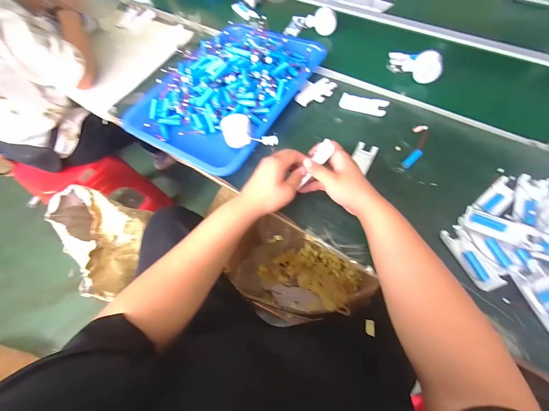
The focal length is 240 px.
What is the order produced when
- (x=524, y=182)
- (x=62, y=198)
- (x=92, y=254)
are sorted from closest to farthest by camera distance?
1. (x=524, y=182)
2. (x=92, y=254)
3. (x=62, y=198)

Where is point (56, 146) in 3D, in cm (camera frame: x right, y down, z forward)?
(-67.4, -18.2, 74.9)

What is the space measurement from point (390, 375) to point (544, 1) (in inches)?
51.63

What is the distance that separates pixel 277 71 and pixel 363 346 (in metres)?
0.658

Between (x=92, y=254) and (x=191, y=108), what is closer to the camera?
(x=191, y=108)

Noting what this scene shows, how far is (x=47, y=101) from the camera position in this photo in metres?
0.676

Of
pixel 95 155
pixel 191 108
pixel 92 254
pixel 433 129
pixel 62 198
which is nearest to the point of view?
pixel 433 129

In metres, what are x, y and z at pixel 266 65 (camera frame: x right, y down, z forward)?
(-0.020, -0.338, 0.583)

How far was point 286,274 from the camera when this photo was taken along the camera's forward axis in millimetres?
823

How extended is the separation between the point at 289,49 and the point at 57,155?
785 mm

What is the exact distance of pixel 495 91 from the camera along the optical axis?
1.045 meters

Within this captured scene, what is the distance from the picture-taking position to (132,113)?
575 mm

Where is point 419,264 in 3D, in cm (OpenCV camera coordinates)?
(20.0, 8.2, 33.4)

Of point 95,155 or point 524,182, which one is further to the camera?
point 95,155

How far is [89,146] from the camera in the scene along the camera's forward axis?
0.824 metres

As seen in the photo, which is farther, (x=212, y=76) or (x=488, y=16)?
(x=488, y=16)

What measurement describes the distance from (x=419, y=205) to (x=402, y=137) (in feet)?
0.571

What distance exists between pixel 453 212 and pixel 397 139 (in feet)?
0.635

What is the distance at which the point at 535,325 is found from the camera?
0.355 metres

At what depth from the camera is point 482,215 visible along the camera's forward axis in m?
0.415

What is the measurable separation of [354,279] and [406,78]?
2.057 feet

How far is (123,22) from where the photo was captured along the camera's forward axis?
817mm

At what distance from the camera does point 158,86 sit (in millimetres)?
599
